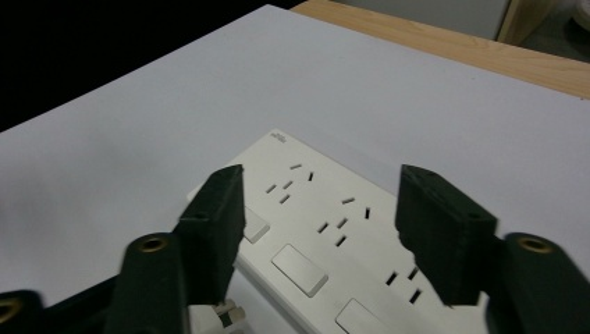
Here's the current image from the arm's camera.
Quick one: depth of the spot at pixel (483, 164)?
1: 427 millimeters
2: 212 millimeters
3: 857 millimeters
4: 106 millimeters
2: 212 millimeters

Work out how far the spot at pixel (152, 114) is from the camera's viewpoint.
1: 312 millimeters
2: 1280 millimeters
3: 632 millimeters
1: 312 millimeters

What margin of depth does the spot at pixel (283, 39) have over the spot at pixel (526, 202)?
1: 1149 millimeters
2: 194 millimeters
3: 635 millimeters
4: 351 millimeters
2: 194 millimeters

For this image, determine the depth of the spot at pixel (352, 269).
1: 1551 millimeters
2: 714 millimeters
3: 329 millimeters
4: 151 millimeters
4: 151 millimeters

Taking 400 millimeters as the threshold, is the spot at pixel (123, 132) beyond it from the camera?
1: No
2: Yes
1: No

Could you work out the distance between the spot at pixel (483, 164) and the spot at pixel (526, 202)?
1: 36 millimeters
2: 63 millimeters
3: 21 millimeters
1: 36 millimeters

